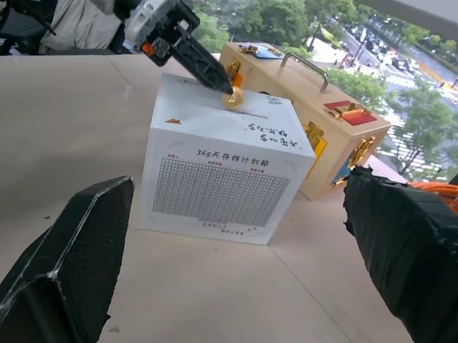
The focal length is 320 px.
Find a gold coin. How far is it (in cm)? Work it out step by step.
Position in the image: (231, 101)
Edge pixels: (222, 98), (243, 98)
Size in pixels = 243 - 222 = 21 px
Physical size ≈ 2.3 cm
Distance = focal length · physical size / size in pixels = 320 · 2.3 / 21 = 35.0 cm
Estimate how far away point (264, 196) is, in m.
0.344
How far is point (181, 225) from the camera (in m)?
0.369
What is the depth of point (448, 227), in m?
0.064
